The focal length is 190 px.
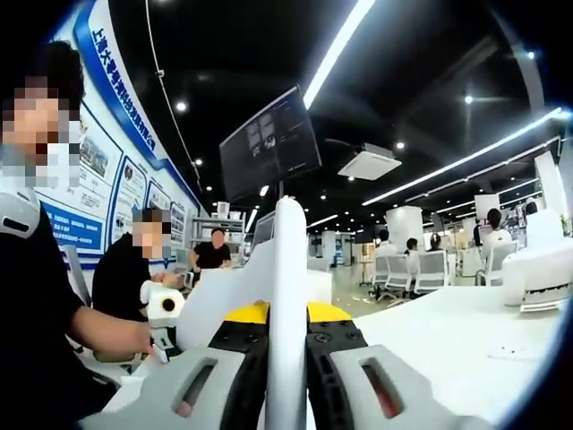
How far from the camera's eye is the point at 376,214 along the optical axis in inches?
220.91

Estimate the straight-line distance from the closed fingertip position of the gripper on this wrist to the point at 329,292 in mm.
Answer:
1935

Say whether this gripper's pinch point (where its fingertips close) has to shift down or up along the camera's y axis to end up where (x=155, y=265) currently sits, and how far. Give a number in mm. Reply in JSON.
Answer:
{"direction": "down", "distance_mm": 710}

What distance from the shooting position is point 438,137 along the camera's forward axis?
2310mm

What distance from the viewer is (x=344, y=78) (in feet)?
5.70

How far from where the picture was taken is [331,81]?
181.2 centimetres

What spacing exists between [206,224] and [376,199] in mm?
4989

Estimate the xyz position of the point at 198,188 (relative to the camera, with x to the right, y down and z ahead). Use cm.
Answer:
(-244.0, -80.1, 472.7)

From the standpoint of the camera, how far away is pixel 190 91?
1855mm

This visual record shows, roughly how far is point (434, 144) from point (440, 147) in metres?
0.17

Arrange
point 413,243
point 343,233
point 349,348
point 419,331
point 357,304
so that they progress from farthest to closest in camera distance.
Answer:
point 343,233 > point 357,304 > point 413,243 > point 419,331 > point 349,348

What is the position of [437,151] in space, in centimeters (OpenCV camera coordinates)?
(295.2, -129.8, 266.6)

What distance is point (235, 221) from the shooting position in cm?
467.5

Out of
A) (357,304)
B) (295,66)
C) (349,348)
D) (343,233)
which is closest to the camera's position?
(349,348)

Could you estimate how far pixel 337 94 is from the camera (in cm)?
199.9

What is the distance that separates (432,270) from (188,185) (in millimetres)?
4988

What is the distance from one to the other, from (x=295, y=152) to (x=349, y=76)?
6.343 ft

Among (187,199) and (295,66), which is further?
(187,199)

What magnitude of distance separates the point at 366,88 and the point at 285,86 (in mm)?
1038

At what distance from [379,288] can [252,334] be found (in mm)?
3606

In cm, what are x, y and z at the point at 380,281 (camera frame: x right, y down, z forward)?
(161.3, 110.3, 283.4)

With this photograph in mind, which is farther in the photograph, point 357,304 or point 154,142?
point 357,304

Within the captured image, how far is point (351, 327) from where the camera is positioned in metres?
0.08

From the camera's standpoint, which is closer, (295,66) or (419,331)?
(419,331)

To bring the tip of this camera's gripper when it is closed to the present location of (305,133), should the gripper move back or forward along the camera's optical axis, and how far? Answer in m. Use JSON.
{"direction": "forward", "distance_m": 0.483}

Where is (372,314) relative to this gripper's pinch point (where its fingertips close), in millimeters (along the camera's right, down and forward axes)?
(270, 267, 394)

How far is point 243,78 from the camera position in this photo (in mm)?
1798
